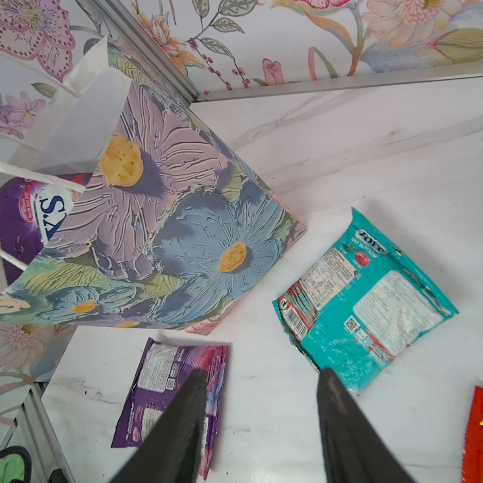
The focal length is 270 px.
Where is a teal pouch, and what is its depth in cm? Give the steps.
Location: (364, 293)
Endpoints: (308, 359), (409, 257)
Size in pixels = √((409 − 308)² + (359 − 257)²) = 144 px
True size ≈ 14.5 cm
Distance = focal length × true size ÷ size in pixels = 270 × 14.5 ÷ 144 = 27.2 cm
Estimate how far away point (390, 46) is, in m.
0.396
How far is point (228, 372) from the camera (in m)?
0.359
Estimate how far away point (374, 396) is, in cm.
26.6
